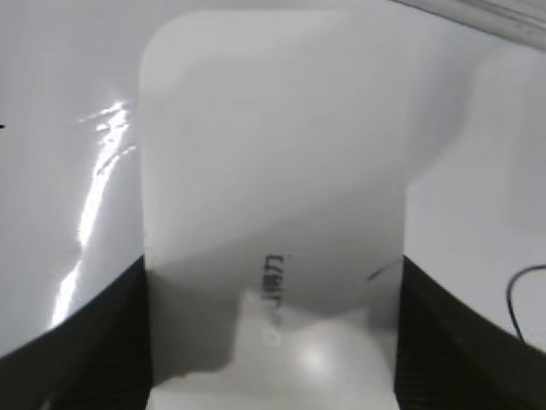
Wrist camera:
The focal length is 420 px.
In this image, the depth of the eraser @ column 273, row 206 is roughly 10 cm.
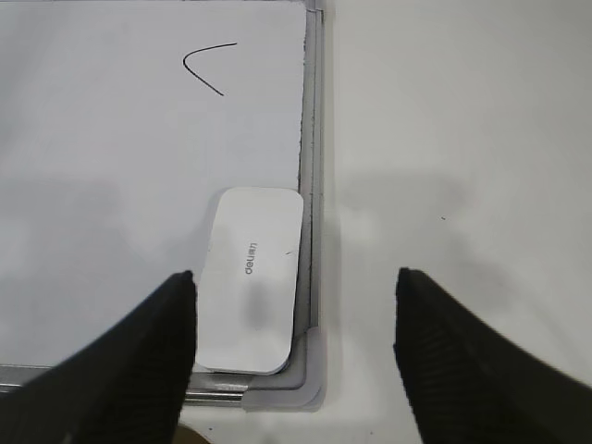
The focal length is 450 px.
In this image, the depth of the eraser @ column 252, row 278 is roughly 29 cm.
